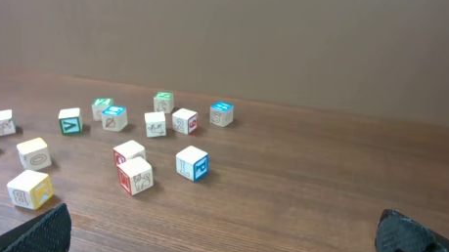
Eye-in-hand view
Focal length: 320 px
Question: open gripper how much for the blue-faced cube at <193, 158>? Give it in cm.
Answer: 4.5 centimetres

